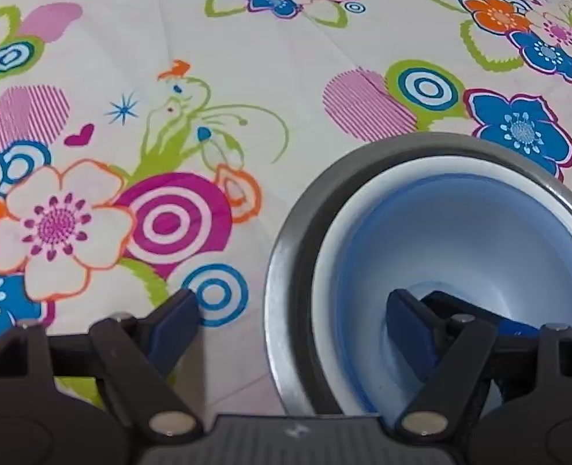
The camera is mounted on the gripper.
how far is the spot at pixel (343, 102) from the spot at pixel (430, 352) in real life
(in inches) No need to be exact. 6 inches
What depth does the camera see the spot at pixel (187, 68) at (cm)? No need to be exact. 23 centimetres
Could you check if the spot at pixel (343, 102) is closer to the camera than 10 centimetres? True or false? false
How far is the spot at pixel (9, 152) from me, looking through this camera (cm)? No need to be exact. 19 centimetres
